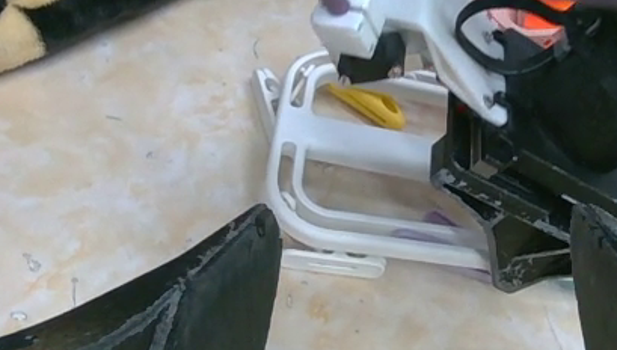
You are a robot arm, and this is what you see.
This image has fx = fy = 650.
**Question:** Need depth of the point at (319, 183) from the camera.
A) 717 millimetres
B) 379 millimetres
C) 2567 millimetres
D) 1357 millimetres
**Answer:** B) 379 millimetres

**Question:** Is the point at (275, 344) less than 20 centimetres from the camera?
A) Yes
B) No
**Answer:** B) No

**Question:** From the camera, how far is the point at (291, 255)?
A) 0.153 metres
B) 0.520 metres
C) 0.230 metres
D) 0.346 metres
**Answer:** D) 0.346 metres

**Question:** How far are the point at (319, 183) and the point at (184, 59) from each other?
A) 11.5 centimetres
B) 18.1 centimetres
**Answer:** A) 11.5 centimetres

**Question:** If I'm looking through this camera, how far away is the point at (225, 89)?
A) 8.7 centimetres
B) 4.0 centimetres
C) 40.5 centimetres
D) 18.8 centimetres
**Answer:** C) 40.5 centimetres

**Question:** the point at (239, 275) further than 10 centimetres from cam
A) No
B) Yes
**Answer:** B) Yes

